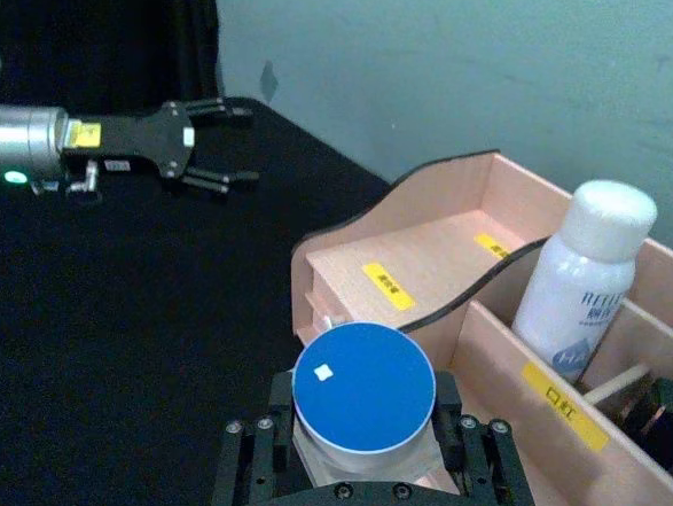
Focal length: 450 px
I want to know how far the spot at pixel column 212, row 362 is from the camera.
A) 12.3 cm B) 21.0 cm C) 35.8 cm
C
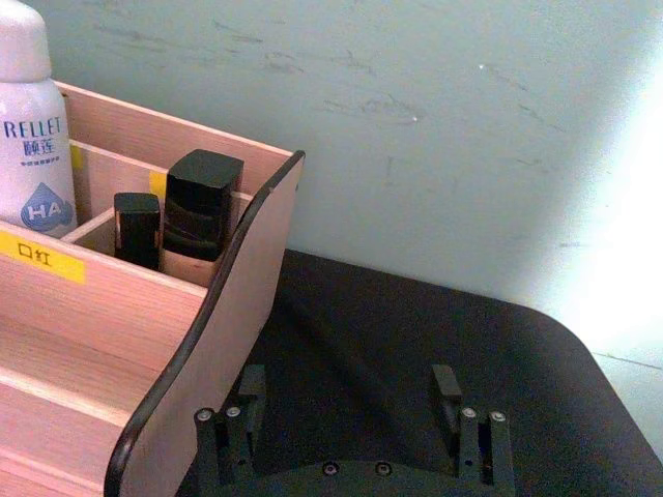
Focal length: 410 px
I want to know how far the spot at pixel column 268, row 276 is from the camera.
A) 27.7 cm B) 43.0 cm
A
